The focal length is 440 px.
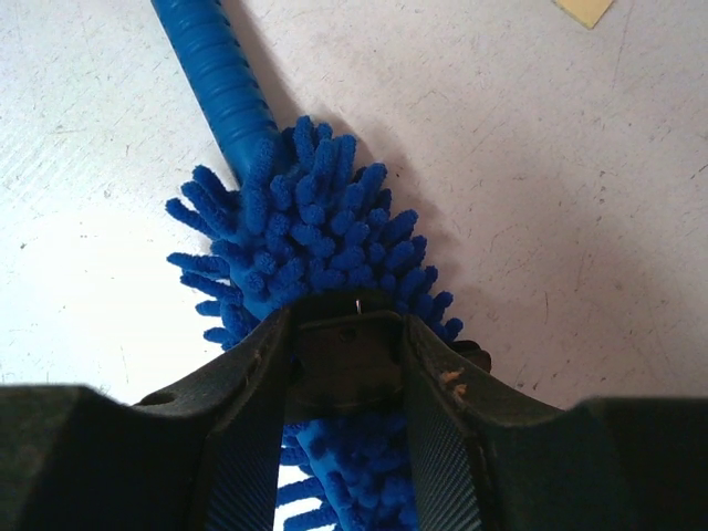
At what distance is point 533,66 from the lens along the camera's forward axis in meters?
0.179

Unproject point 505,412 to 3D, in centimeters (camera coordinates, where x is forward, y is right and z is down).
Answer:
(6.7, 2.4, 2.2)

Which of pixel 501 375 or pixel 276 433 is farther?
pixel 501 375

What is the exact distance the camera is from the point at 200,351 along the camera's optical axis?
0.192 m

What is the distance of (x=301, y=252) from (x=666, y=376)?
163mm

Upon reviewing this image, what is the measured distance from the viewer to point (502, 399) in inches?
2.99

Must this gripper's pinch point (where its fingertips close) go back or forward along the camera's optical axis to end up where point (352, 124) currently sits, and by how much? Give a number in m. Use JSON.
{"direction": "forward", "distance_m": 0.034}

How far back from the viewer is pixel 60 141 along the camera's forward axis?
189mm

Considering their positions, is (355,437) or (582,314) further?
(582,314)

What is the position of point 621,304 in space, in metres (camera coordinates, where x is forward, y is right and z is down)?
(0.183, 0.113, 0.015)

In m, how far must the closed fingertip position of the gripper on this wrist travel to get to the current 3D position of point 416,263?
0.036

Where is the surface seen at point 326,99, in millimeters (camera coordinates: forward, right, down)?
(183, -11, -72)

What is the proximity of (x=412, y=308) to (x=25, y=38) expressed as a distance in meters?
0.200

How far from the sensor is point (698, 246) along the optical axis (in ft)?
0.591

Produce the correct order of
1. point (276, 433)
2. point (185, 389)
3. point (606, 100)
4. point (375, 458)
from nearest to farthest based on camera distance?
1. point (185, 389)
2. point (276, 433)
3. point (375, 458)
4. point (606, 100)

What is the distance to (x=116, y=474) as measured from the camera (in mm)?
40

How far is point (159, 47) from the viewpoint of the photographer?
0.185m

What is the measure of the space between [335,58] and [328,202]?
73 millimetres

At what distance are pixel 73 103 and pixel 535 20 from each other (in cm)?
19.9

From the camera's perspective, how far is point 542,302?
0.605 feet

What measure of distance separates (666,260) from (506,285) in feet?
0.220

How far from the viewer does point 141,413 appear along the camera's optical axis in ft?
0.140

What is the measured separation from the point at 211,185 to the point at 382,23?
0.100 metres

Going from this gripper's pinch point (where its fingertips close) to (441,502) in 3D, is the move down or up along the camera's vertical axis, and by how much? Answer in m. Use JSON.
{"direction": "down", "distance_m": 0.024}

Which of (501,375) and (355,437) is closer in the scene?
(355,437)

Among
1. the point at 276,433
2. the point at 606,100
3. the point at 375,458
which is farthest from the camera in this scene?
the point at 606,100

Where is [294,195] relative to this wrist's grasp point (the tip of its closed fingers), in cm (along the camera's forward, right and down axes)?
(0.0, -1.8, -4.3)
